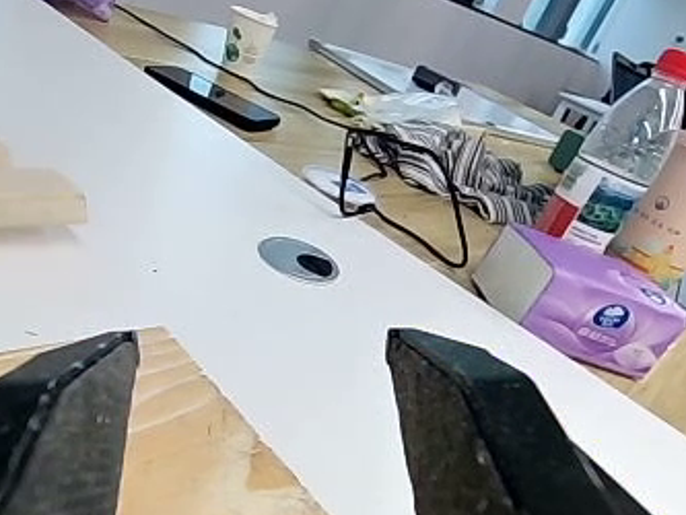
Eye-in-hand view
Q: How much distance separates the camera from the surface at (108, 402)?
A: 0.082 m.
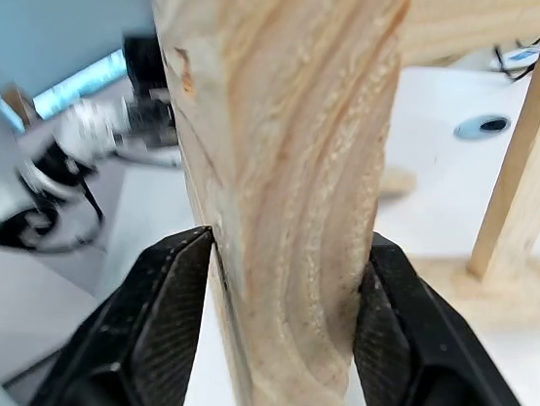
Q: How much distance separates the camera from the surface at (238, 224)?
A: 0.063 m.
